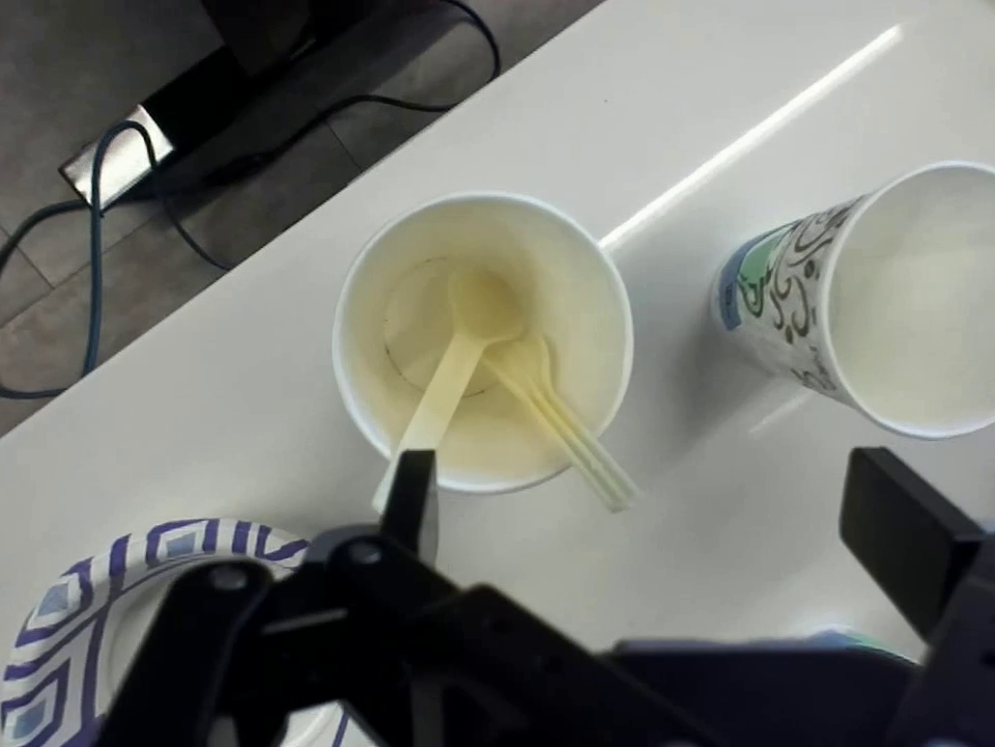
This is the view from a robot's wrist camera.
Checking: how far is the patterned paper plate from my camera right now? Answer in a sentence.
The camera depth at the patterned paper plate is 30.1 cm.
